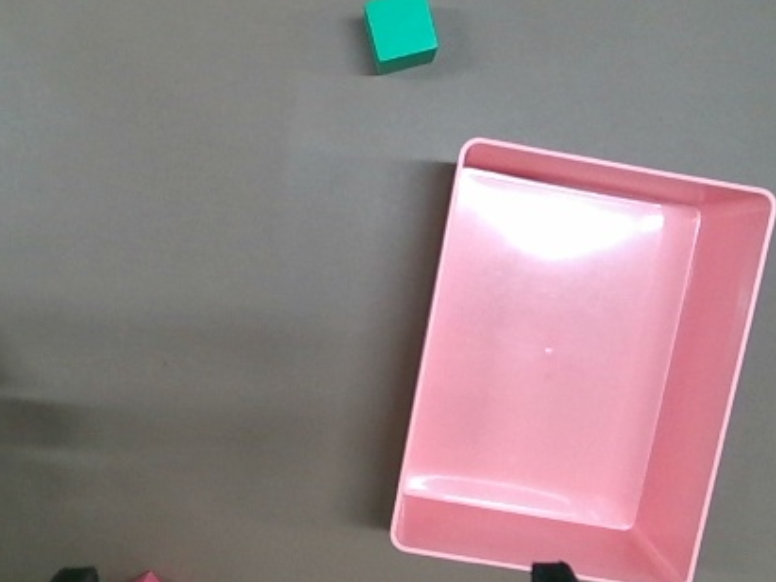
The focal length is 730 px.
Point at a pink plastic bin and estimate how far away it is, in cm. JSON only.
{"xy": [593, 305], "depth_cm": 64.3}
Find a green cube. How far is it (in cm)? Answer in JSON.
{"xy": [401, 27], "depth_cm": 57.3}
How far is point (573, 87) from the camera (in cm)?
62.3
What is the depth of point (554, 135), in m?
0.628
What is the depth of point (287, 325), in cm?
64.6
